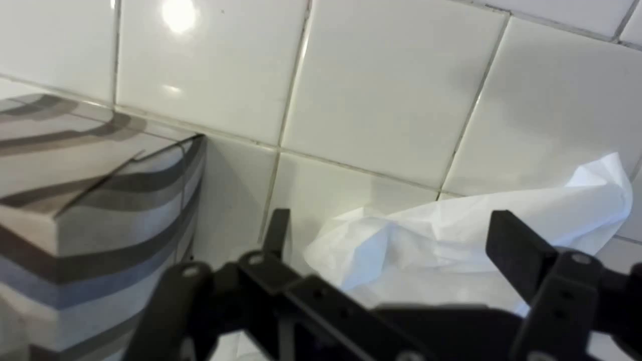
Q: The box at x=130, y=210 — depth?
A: Looks like 16.6 cm.
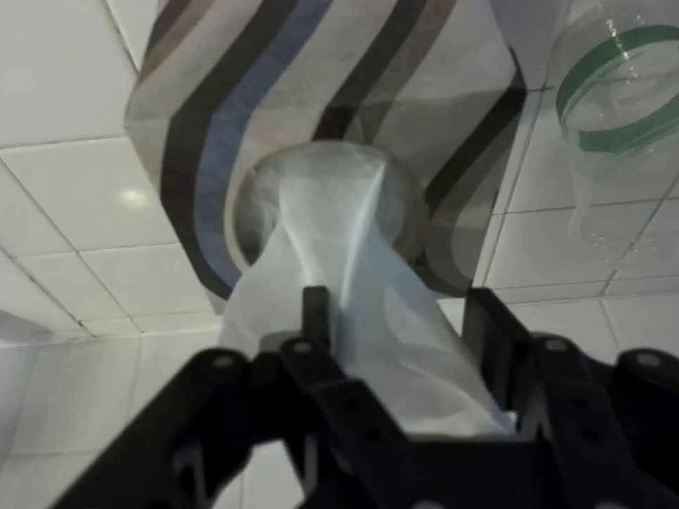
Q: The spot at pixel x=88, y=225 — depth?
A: Looks like 37.7 cm.
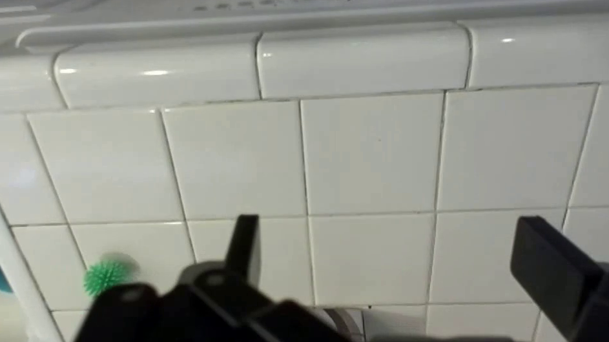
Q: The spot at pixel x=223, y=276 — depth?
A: Looks like 11.6 cm.
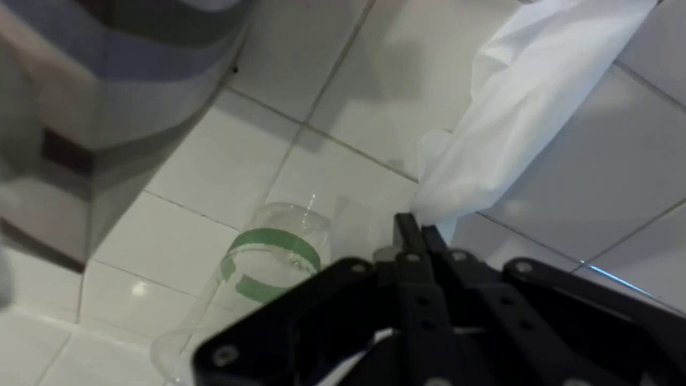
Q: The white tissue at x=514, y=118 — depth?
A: Looks like 16.8 cm.
